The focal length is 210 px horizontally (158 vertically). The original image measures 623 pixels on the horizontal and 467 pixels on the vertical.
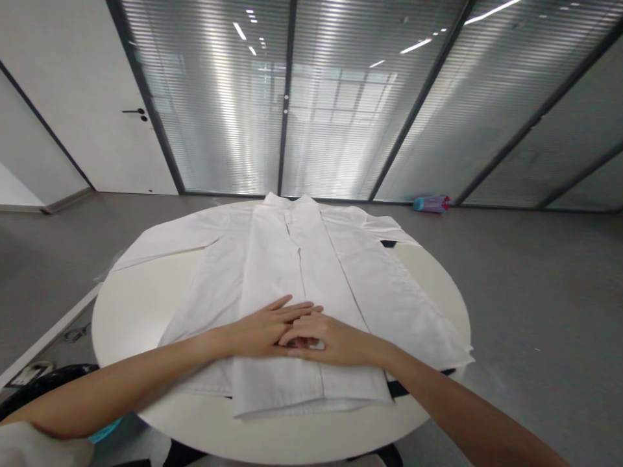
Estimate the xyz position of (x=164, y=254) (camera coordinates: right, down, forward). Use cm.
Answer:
(-36.8, 7.1, 47.1)

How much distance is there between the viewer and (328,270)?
48.1 cm

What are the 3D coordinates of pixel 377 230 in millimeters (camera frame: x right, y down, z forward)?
(201, -13, 674)

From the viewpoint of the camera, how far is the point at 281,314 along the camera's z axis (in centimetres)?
34.0

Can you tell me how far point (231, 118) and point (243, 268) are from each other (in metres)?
3.973

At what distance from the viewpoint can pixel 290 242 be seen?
54.9cm

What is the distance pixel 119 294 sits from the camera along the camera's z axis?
0.367 meters

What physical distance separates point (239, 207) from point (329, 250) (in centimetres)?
37.3

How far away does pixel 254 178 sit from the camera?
519.2 centimetres

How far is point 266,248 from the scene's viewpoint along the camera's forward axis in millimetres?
522

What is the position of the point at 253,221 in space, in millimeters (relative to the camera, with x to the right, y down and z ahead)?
(-184, -49, 626)

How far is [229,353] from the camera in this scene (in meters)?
0.291

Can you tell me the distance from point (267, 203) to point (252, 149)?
506.4cm

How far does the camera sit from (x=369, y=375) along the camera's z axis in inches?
12.02

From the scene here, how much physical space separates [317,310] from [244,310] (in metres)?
0.134

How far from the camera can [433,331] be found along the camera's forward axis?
1.319 ft
